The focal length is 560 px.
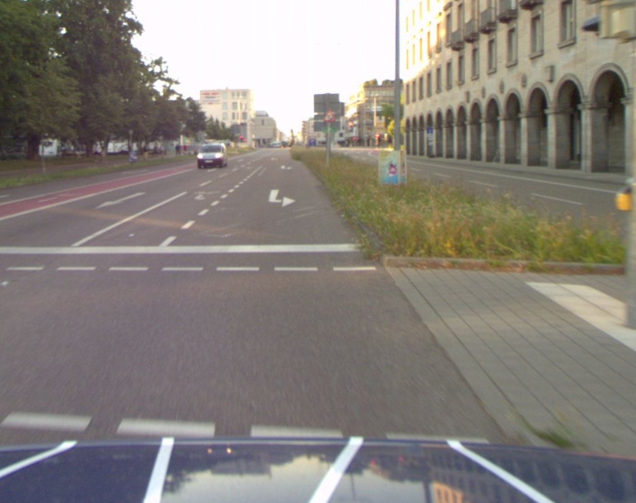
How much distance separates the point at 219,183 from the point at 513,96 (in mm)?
24742

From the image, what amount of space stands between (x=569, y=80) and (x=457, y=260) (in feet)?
92.6

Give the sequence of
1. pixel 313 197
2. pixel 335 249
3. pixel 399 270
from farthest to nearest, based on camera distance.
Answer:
1. pixel 313 197
2. pixel 335 249
3. pixel 399 270

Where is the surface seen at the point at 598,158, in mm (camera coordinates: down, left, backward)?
(-4676, -12411, -30218)

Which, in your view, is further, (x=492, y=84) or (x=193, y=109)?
(x=193, y=109)

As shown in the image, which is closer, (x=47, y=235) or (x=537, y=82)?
(x=47, y=235)

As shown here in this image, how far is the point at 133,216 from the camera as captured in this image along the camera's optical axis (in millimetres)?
12711

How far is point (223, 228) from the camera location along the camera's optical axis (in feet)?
35.7

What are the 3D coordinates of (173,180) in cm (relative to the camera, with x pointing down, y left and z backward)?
(-322, 688, -2526)

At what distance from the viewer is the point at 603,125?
29.9m

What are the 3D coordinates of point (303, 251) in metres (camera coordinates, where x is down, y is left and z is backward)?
(-0.01, 0.32, -8.60)

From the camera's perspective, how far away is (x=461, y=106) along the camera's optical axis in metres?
50.4

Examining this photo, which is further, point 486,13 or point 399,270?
point 486,13

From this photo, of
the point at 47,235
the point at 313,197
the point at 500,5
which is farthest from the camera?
the point at 500,5

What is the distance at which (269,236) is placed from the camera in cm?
994

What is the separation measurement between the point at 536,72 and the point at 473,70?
37.8 feet

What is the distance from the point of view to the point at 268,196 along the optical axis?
671 inches

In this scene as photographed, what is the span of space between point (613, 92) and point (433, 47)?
31.3 m

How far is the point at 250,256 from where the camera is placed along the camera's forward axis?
8251 mm

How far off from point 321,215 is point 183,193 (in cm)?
789

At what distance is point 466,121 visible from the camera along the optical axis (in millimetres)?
51164

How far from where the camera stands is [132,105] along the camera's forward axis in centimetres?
4556

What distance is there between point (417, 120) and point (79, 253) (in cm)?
6405
